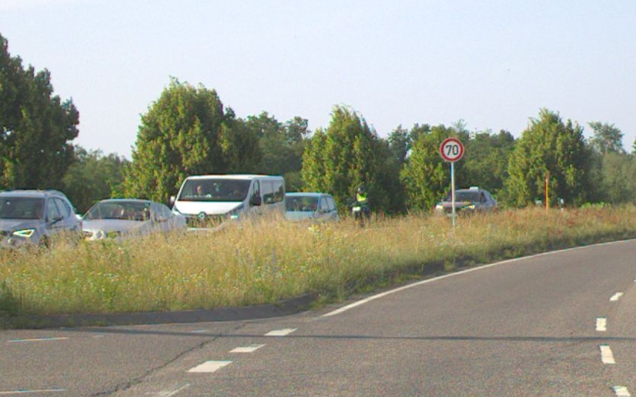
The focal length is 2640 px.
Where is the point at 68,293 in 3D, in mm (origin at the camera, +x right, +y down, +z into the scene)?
(-2817, 1066, 29989)

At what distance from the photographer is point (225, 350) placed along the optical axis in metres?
25.8

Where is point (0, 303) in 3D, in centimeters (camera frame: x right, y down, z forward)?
(-345, 114, 2889)

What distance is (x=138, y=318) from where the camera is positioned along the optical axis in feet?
97.8

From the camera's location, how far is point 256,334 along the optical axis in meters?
28.5

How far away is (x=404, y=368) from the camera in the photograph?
76.2ft

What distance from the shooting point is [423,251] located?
1950 inches

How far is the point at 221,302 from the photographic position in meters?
31.6

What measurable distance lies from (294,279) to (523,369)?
12.4 metres

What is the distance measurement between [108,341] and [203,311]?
185 inches

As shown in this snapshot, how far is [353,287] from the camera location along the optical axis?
128 ft

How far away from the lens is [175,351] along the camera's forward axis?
2539cm

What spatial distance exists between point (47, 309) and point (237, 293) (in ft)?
12.5

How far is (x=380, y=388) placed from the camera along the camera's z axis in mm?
20782

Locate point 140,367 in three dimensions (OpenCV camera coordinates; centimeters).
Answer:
(-156, 148, 2323)
